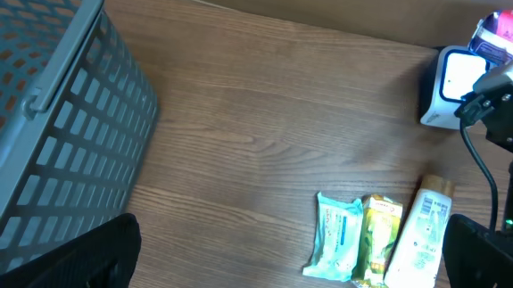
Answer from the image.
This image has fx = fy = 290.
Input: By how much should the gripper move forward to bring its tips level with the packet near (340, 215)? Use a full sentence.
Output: Ignoring sideways offset, the packet near (340, 215) is ahead of the fingertips along the tool axis by 27 cm.
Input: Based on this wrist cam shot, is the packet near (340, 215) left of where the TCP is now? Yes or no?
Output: no
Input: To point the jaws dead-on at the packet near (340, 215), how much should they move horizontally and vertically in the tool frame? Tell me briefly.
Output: You'd move 8 cm to the right and 24 cm down.
